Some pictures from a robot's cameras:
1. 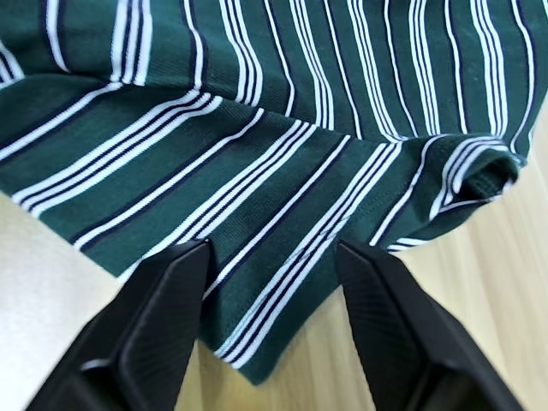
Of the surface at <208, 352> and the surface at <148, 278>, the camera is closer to the surface at <148, 278>.
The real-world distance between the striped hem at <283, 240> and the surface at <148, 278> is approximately 6 centimetres.
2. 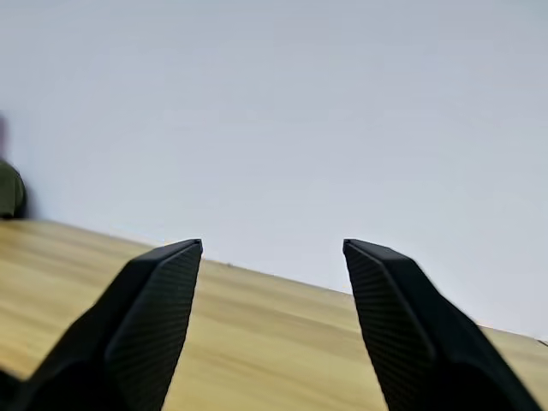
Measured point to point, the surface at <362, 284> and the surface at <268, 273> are 65 centimetres apart.
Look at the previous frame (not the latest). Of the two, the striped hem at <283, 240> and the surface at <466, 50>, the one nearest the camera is the striped hem at <283, 240>.
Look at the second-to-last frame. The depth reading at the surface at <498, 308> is 13 centimetres.
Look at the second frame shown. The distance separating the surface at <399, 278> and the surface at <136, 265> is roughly 7 centimetres.
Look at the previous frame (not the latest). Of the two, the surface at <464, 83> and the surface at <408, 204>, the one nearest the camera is the surface at <408, 204>.
